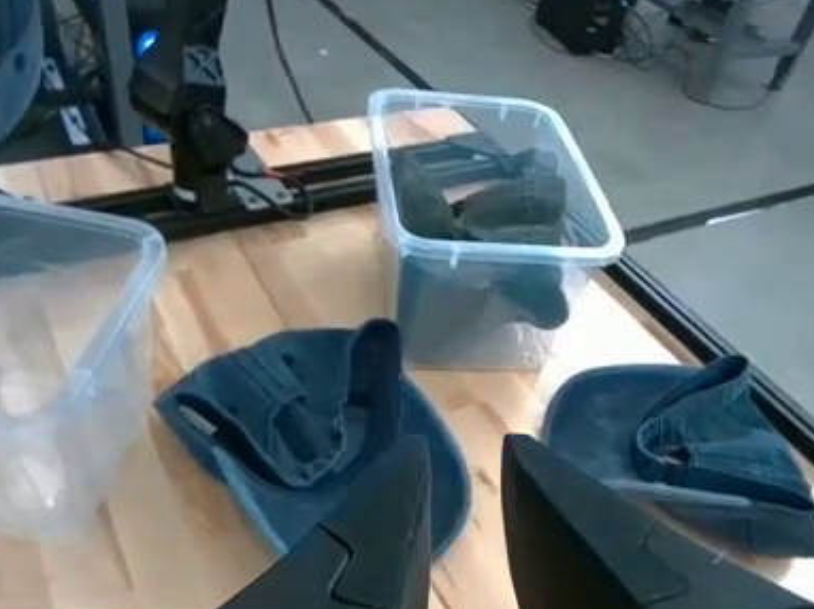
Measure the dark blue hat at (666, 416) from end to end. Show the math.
True span ~ 19.9 cm
Endpoints: (583, 373), (810, 490)
Apparent span = sqrt((810 - 583)**2 + (490 - 373)**2) = 255 px
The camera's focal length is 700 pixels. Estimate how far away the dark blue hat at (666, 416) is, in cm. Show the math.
Distance from the camera = focal length * true span / apparent span = 700 * 19.9 / 255 = 54.6 cm
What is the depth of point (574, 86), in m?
3.197
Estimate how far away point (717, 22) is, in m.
3.258
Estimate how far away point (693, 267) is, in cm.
228.0
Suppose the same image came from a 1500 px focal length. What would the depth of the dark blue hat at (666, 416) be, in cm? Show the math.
Distance from the camera = focal length * true span / apparent span = 1500 * 19.9 / 255 = 117.1 cm
